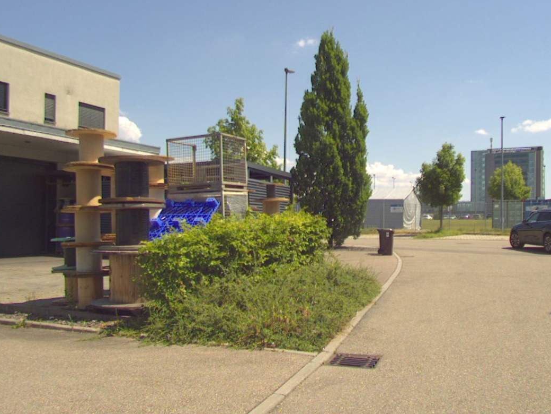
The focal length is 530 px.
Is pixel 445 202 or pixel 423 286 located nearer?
pixel 423 286

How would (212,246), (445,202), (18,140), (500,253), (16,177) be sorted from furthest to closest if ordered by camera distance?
(445,202) > (16,177) > (18,140) > (500,253) > (212,246)

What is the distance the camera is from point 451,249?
2076cm

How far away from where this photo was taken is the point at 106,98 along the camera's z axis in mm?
27685

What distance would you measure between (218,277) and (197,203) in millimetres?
2285

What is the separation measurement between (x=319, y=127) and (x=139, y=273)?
15.4 metres

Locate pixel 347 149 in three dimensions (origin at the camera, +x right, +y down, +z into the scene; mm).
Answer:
(3054, -2331, 22101)

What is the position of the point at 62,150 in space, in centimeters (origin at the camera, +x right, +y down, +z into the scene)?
(-978, -252, 2492)

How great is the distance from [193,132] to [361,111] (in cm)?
1435

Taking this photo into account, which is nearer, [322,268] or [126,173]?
[126,173]

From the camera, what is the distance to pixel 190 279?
7.05 metres

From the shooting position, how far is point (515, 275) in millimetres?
11604

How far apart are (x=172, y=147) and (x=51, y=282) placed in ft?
17.4

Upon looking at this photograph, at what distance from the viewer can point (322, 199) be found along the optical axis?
71.8 ft

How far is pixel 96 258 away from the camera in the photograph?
340 inches

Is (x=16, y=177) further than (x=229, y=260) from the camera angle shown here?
Yes

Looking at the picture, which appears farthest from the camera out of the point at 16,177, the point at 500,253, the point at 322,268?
the point at 16,177

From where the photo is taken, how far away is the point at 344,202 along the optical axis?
22083mm

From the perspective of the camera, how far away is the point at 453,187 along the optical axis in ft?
115

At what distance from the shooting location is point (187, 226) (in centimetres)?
766

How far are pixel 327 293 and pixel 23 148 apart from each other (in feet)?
66.6

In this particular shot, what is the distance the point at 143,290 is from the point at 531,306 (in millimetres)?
5811

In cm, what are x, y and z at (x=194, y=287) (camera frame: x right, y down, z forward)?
(-108, 104, 711)
